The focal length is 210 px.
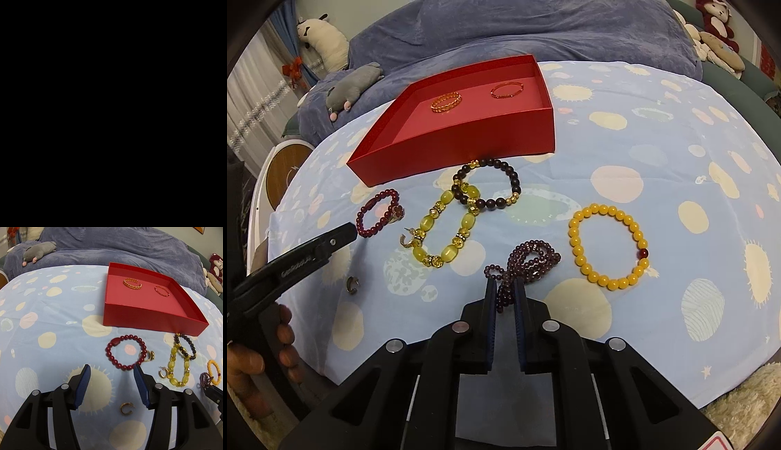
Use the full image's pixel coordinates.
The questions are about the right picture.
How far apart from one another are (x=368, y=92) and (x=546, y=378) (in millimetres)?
1315

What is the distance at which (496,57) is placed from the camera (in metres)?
0.653

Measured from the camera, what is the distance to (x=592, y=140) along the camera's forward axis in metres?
0.198

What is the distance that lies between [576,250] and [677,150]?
0.600ft

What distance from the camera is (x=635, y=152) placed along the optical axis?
0.587 feet

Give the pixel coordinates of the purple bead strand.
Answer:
(525, 258)

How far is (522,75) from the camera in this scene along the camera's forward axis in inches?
12.25

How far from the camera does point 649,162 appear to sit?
0.558 feet

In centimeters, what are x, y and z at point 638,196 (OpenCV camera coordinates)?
(11.2, -3.1, 15.5)

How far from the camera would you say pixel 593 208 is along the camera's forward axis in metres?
0.155

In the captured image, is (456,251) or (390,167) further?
(390,167)

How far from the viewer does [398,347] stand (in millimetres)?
62

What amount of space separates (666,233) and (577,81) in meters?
0.294

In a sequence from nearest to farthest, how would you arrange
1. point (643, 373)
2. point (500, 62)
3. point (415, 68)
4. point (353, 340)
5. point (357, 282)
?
point (643, 373), point (353, 340), point (357, 282), point (500, 62), point (415, 68)

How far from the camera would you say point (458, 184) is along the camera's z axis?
18.9 centimetres

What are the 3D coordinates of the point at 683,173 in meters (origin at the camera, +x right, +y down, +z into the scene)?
(0.182, -0.060, 0.155)

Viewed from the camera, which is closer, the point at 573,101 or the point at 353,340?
the point at 353,340

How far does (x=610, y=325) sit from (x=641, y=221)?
3.27 inches
